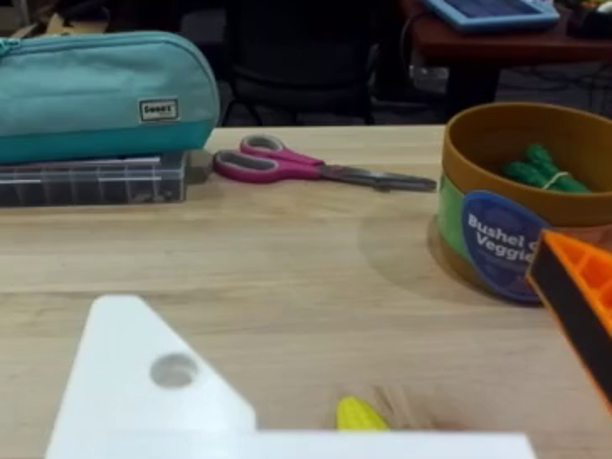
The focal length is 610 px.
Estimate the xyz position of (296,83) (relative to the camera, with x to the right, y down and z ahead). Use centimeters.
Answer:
(-3.1, -45.4, 189.0)

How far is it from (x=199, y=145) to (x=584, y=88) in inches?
119.26

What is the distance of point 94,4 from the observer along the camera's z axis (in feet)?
9.655

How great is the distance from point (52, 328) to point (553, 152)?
40.0cm

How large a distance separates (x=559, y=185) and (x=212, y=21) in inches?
90.73

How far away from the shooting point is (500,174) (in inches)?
19.99

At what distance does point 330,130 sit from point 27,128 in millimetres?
311

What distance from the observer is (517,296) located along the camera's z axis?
442 mm

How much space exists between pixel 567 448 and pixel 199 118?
0.368m

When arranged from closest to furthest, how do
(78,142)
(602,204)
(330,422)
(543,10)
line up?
1. (330,422)
2. (602,204)
3. (78,142)
4. (543,10)

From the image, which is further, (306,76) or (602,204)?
(306,76)

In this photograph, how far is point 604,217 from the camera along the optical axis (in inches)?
15.51

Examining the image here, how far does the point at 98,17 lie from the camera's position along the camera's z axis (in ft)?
9.973

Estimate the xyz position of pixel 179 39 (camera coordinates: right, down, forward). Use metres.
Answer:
(-0.111, -0.165, 0.521)

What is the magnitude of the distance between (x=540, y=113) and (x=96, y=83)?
0.360 metres

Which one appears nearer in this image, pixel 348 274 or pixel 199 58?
pixel 348 274

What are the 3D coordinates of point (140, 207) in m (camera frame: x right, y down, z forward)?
(-0.146, -0.019, 0.529)

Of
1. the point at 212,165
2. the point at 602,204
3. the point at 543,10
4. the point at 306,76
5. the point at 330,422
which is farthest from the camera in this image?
the point at 306,76

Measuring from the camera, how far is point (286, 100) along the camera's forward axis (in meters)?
1.905

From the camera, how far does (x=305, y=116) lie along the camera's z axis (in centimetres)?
232.9

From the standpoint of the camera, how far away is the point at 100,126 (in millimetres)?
510

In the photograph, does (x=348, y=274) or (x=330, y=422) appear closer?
(x=330, y=422)

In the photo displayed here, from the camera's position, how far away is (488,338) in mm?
420
